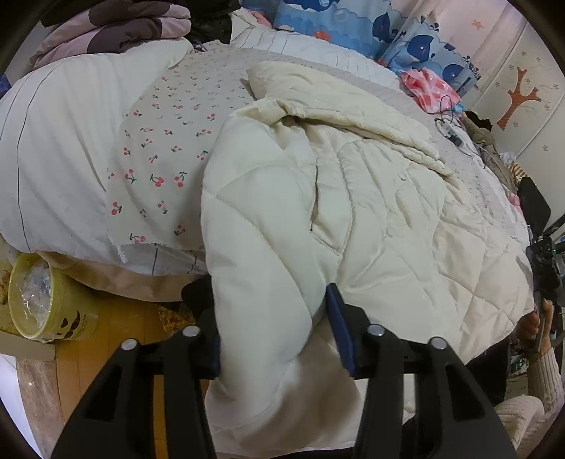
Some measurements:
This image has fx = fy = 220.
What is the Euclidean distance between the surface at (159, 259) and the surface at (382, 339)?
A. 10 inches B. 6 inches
A. 10 inches
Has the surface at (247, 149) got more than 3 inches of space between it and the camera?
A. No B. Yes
B. Yes
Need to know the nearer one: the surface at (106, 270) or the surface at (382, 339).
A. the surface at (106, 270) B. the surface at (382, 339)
B. the surface at (382, 339)
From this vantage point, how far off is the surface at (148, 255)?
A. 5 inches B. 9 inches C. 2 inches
B. 9 inches
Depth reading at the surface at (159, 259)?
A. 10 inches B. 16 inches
A. 10 inches
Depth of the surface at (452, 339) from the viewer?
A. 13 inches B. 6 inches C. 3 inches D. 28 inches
B. 6 inches
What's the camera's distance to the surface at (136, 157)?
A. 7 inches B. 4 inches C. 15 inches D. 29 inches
A. 7 inches
